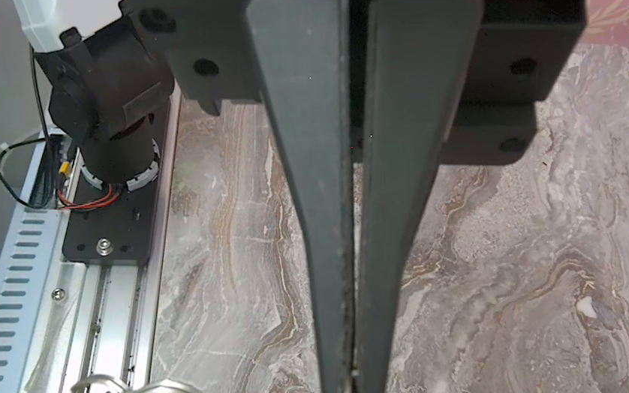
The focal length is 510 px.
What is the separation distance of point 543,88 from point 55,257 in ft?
1.33

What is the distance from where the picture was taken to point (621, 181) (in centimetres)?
56.6

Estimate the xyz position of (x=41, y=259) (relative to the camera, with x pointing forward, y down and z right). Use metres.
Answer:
(0.422, 0.051, -0.228)

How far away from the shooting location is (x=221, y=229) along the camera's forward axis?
1.520 ft

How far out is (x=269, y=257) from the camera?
1.480 feet

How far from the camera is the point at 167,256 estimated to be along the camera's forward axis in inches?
17.32

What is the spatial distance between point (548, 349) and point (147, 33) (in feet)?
1.41

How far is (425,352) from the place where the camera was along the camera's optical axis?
0.42m

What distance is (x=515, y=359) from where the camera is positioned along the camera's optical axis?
1.387 feet

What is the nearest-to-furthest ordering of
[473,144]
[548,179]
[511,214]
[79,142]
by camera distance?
[473,144] < [79,142] < [511,214] < [548,179]

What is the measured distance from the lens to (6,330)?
38.3 cm

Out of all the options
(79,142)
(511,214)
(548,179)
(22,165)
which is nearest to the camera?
(79,142)

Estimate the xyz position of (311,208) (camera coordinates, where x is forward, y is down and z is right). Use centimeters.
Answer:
(9.8, 0.3, 0.0)

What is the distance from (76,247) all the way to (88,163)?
69mm

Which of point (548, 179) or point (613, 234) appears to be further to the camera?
point (548, 179)

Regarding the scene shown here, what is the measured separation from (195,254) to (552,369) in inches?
12.68

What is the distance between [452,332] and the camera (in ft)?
1.41

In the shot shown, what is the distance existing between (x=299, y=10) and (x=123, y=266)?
0.38 m

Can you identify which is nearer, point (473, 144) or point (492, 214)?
point (473, 144)

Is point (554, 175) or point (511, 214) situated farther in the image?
point (554, 175)

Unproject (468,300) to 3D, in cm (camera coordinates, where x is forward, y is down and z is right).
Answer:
(45.2, 9.0, 14.0)

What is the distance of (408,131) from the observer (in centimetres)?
9.7

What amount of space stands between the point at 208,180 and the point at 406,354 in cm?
24.0
